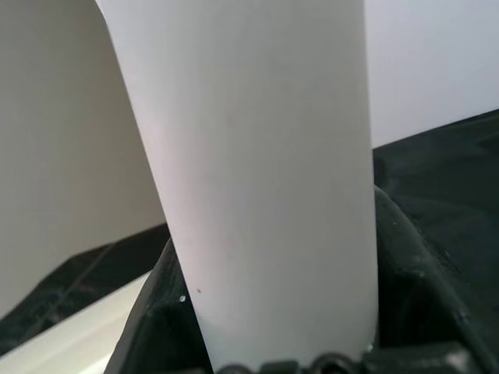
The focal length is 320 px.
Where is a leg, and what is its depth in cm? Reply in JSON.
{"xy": [249, 171], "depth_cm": 5.6}
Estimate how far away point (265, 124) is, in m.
0.054
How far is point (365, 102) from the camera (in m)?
0.061
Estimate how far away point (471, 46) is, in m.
0.381
